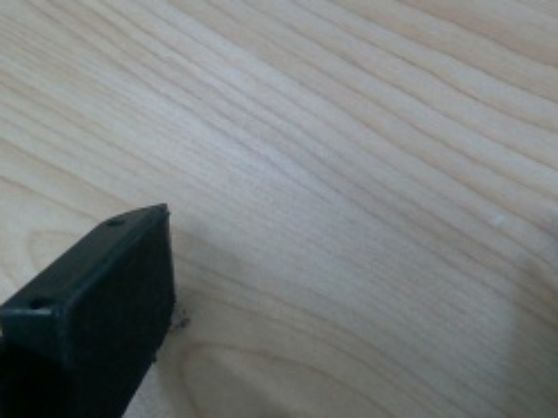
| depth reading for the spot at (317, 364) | 0.096m. |
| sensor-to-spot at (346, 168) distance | 0.116m. |
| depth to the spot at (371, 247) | 0.106m. |
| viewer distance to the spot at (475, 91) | 0.124m. |
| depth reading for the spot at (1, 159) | 0.126m. |
